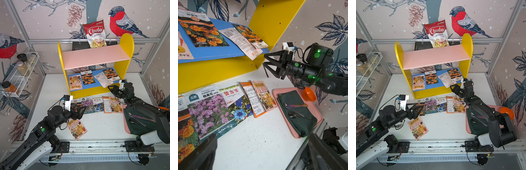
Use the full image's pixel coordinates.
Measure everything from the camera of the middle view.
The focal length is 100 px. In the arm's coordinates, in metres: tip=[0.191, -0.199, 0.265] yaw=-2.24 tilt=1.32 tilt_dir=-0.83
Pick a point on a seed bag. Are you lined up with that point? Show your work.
Seed bag: at (241, 42)
Where the gripper would land if lowered vertically: (210, 168)
Offset right in the picture ≈ -0.043 m, after correcting for the viewing angle (in raw pixels, the point is right of the landing spot)
Offset up in the picture ≈ 0.364 m
Picture right, in the arm's axes = (cos(yaw), sin(yaw)) = (cos(-2.24), sin(-2.24)) = (-0.620, -0.784)
Picture up, in the arm's axes = (-sin(yaw), cos(yaw)) = (0.784, -0.620)
Move = offset right × picture right + offset up × picture up = -0.043 × (-0.620, -0.784) + 0.364 × (0.784, -0.620) = (0.312, -0.192) m
Goal = tip + move = (0.191, -0.199) + (0.312, -0.192) = (0.503, -0.391) m
Length of the move = √(0.312² + (-0.192)²) = 0.366 m
Lined up (within 0.02 m)? 0.366 ≥ 0.02, so no
